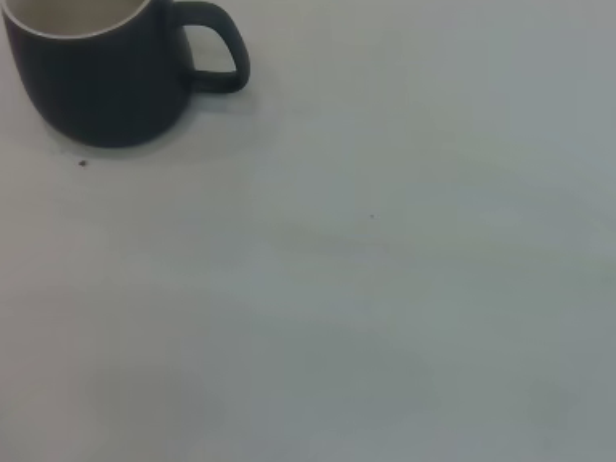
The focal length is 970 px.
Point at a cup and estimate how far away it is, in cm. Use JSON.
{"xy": [95, 23], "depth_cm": 54.5}
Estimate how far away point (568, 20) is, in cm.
63.5
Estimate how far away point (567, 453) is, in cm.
49.6
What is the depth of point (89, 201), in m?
0.56
